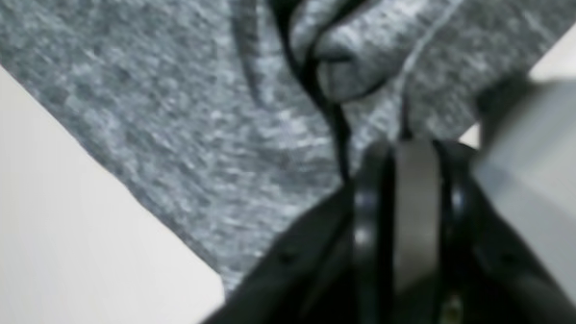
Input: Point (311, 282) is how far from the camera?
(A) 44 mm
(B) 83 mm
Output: B
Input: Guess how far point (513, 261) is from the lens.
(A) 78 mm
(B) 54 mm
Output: A
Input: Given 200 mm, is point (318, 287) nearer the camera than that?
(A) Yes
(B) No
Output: A
